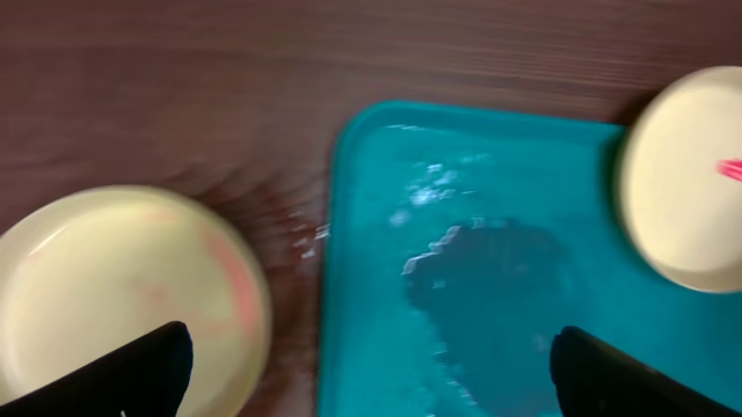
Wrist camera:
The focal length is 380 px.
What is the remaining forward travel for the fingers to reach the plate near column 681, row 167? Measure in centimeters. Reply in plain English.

Moving straight along its axis, the tool tip reaches the level of the plate near column 681, row 167 after 23.7 cm.

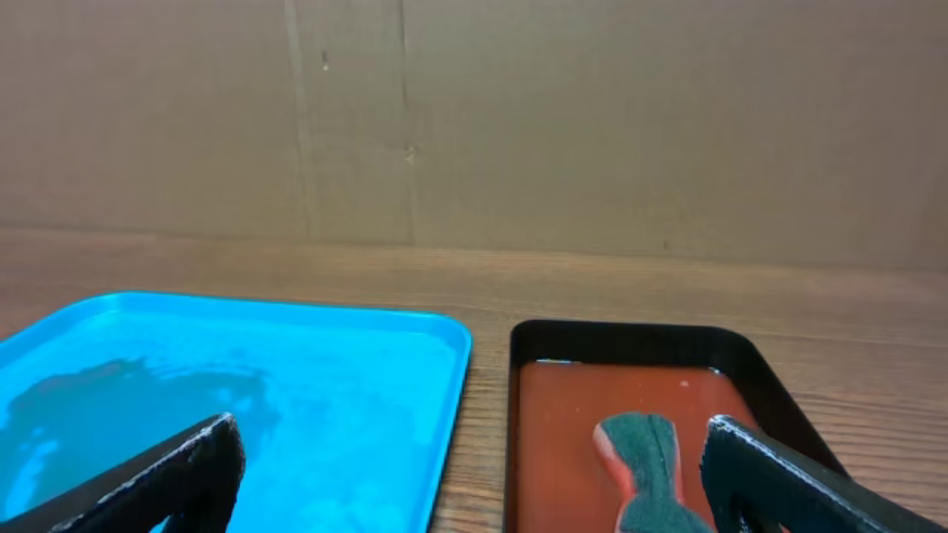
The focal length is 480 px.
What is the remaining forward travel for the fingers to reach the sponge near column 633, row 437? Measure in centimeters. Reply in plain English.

Moving straight along its axis, the tool tip reaches the level of the sponge near column 633, row 437 after 15.8 cm.

